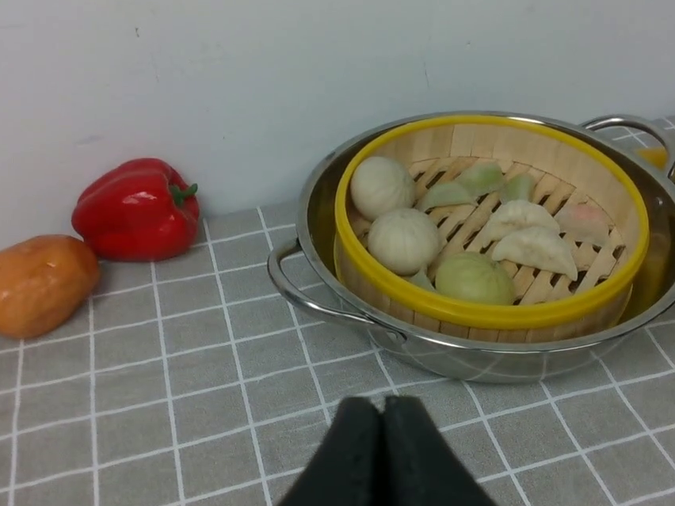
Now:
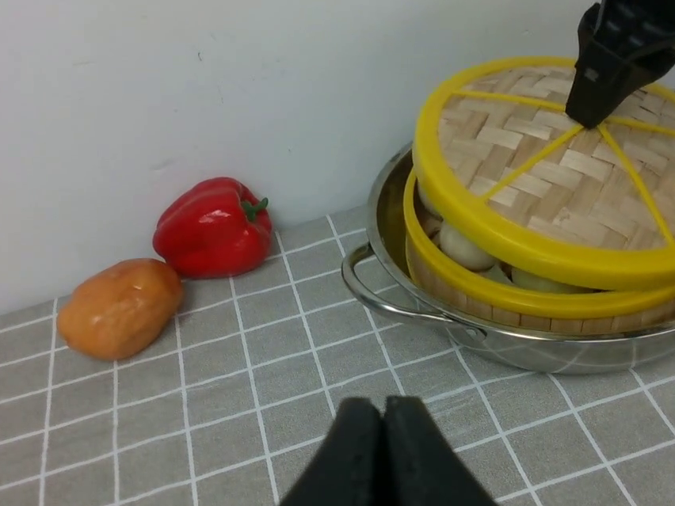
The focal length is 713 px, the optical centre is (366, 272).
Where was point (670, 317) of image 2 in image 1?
[580, 333]
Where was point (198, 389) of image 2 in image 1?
[108, 374]
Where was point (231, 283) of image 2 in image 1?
[152, 268]
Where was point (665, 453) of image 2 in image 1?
[566, 464]
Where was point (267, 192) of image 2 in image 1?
[197, 178]
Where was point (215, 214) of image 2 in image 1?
[141, 195]
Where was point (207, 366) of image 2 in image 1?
[119, 351]
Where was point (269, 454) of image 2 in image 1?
[178, 446]
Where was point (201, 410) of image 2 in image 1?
[109, 396]
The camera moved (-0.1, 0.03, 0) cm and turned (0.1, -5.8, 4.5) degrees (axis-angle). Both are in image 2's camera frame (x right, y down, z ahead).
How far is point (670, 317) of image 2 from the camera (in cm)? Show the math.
In image 1: (580, 333)
Lens distortion: small
With the camera's turn undone = (580, 333) rotated by (-0.1, 5.8, -4.5) degrees = (666, 316)
Parallax in x = 666 - 670 = -4 px, too small to triangulate
Depth ~ 42.9 cm
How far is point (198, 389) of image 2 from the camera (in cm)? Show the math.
In image 1: (108, 374)
Lens distortion: small
With the camera's turn undone = (108, 374) rotated by (-0.1, 5.8, -4.5) degrees = (195, 389)
Parallax in x = 195 - 198 = -3 px, too small to triangulate
Depth ~ 49.4 cm
